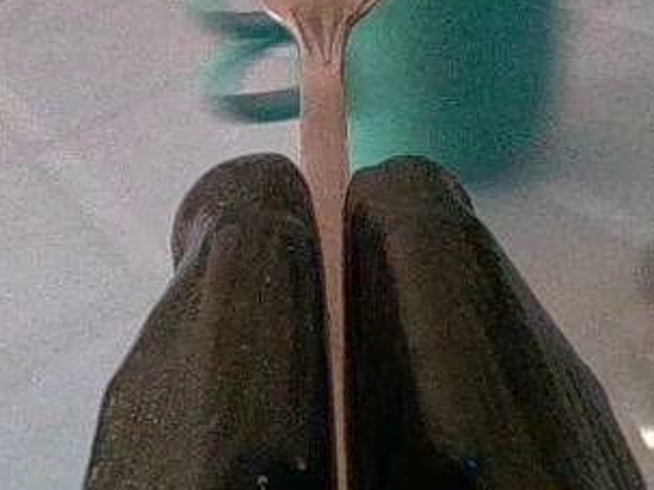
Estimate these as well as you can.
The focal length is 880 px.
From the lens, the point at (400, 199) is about 8.4 cm away.
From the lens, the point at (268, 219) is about 8.0 cm away.
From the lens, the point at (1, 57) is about 39.0 cm away.
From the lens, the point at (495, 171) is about 25.3 cm away.
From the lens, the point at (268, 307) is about 6.9 cm away.
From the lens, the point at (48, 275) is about 24.9 cm away.
